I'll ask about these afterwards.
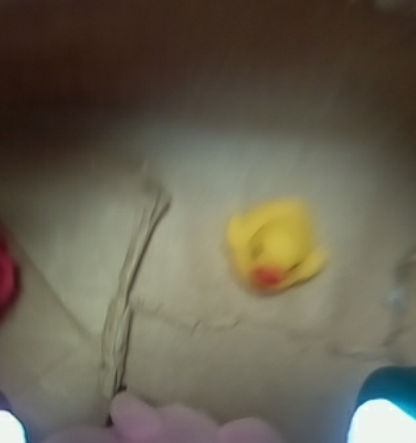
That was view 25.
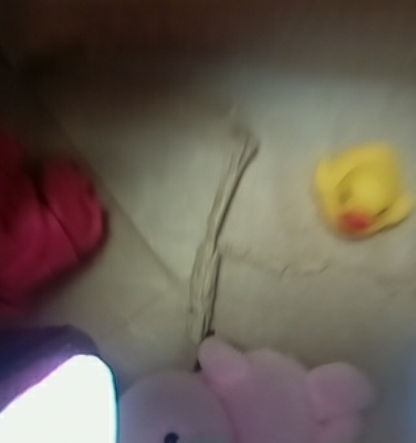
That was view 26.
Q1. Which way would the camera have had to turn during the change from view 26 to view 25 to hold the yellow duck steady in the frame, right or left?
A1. Left

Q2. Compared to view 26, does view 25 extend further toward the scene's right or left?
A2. Right

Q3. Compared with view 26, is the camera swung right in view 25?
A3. Yes

